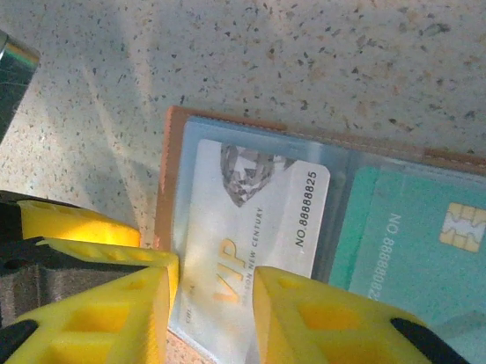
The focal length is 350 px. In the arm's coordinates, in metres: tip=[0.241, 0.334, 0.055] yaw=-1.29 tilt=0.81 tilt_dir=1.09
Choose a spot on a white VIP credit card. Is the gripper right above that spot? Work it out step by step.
White VIP credit card: at (261, 207)
Going straight down, the gripper lands at: (274, 258)
Offset right in the picture ~ -0.004 m
Offset up in the picture ~ 0.019 m
Picture right, in the arm's axes = (cos(yaw), sin(yaw)) = (cos(-1.29), sin(-1.29)) = (0.277, -0.961)
Picture up, in the arm's axes = (-sin(yaw), cos(yaw)) = (0.961, 0.277)
Move = offset right * picture right + offset up * picture up = -0.004 * (0.277, -0.961) + 0.019 * (0.961, 0.277) = (0.017, 0.009) m
Goal = tip + move = (0.241, 0.334) + (0.017, 0.009) = (0.258, 0.343) m
Length of the move = sqrt(0.017**2 + 0.009**2) = 0.019 m
Lined up (within 0.02 m)? 0.019 < 0.02, so yes
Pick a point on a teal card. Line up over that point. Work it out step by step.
Teal card: at (416, 242)
Going straight down, the gripper lands at: (274, 258)
Offset right in the picture ~ 0.045 m
Offset up in the picture ~ 0.011 m
Picture right, in the arm's axes = (cos(yaw), sin(yaw)) = (cos(-1.29), sin(-1.29)) = (0.277, -0.961)
Picture up, in the arm's axes = (-sin(yaw), cos(yaw)) = (0.961, 0.277)
Move = offset right * picture right + offset up * picture up = 0.045 * (0.277, -0.961) + 0.011 * (0.961, 0.277) = (0.023, -0.040) m
Goal = tip + move = (0.241, 0.334) + (0.023, -0.040) = (0.264, 0.294) m
Length of the move = sqrt(0.023**2 + (-0.040)**2) = 0.046 m
Lined up before moving (within 0.02 m)? 0.046 >= 0.02, so no
